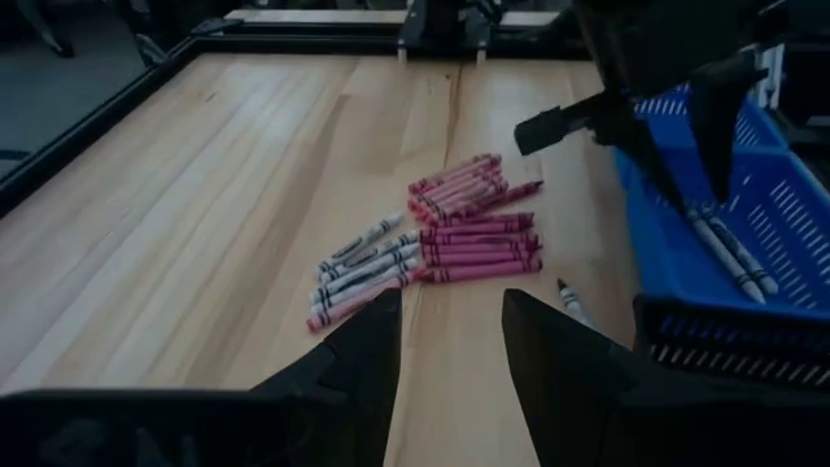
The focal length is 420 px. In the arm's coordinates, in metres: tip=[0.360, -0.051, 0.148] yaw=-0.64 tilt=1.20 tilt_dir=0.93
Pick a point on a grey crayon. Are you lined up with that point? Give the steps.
Grey crayon: pixel (761, 278)
Spot straight below the gripper: below the picture
Gap right in the picture ≈ 0.224 m
Gap up in the picture ≈ 0.127 m
Picture right, in the arm's axes = (cos(yaw), sin(yaw)) = (cos(-0.64), sin(-0.64)) = (0.802, -0.597)
Picture up, in the arm's axes = (-sin(yaw), cos(yaw)) = (0.597, 0.802)
Move = gap right × picture right + gap up × picture up = 0.224 × (0.802, -0.597) + 0.127 × (0.597, 0.802) = (0.255, -0.032) m
New position = tip + move = (0.360, -0.051) + (0.255, -0.032) = (0.615, -0.083) m
Distance to move = √(0.255² + (-0.032)²) = 0.257 m
Lined up (within 0.02 m)? 0.257 ≥ 0.02, so no
